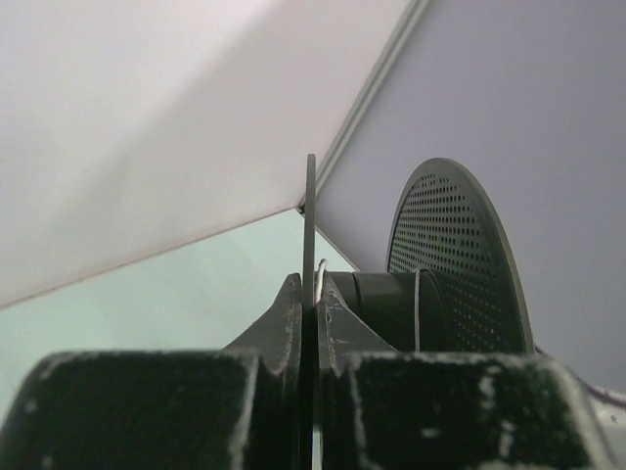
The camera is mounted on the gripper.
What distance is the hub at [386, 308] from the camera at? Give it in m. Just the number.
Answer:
0.170
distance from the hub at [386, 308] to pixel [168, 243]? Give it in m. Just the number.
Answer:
0.652
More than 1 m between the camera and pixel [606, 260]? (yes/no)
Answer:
No.
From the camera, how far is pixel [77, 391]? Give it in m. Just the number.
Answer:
0.032
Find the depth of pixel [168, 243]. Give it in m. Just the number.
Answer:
0.740
